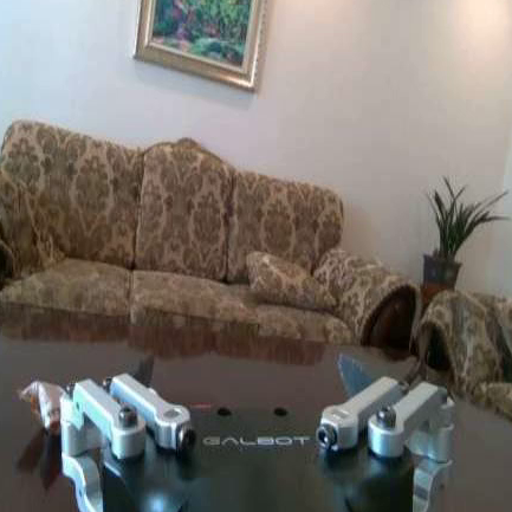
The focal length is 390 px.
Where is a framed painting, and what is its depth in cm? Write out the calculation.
Position in the image: (201, 14)
Edges: (140, 8), (266, 22)
Size in pixels = sqrt((266 - 140)**2 + (22 - 8)**2) = 127 px
Real size ~ 78.8 cm
Depth = focal length * real size / size in pixels = 390 * 78.8 / 127 = 242.0 cm
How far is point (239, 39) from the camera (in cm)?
245.9
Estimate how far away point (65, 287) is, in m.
1.54
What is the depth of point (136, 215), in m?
2.13
